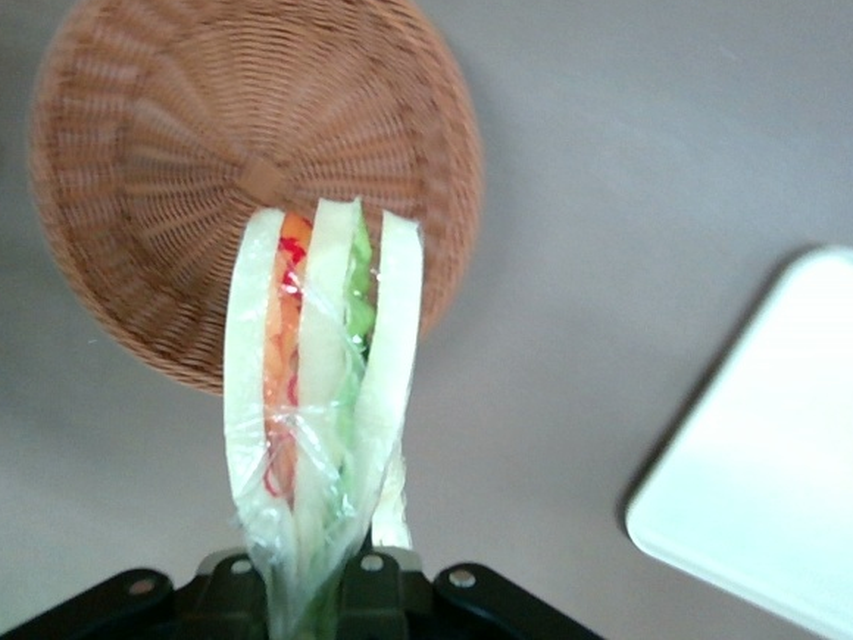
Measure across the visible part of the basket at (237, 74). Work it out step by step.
Actual size: about 28.7 cm
Opposite edges: (38, 210), (465, 88)
Size in the image = sqrt((465 - 38)^2 + (210 - 88)^2) = 444 px
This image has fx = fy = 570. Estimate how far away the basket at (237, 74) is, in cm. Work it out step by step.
Depth = focal length * actual size / size in the image = 570 * 28.7 / 444 = 36.8 cm
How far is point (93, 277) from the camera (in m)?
0.393
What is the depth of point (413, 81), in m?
0.348
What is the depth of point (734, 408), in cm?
41.8
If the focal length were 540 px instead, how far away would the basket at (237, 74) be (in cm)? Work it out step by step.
Depth = focal length * actual size / size in the image = 540 * 28.7 / 444 = 34.9 cm
